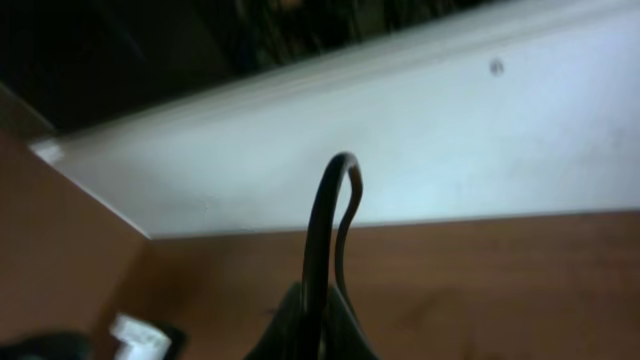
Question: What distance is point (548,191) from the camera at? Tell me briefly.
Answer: Maybe 52.3 centimeters.

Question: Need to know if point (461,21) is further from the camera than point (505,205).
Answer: no

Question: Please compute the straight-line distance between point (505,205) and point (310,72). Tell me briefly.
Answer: My estimate is 40.6 centimeters.

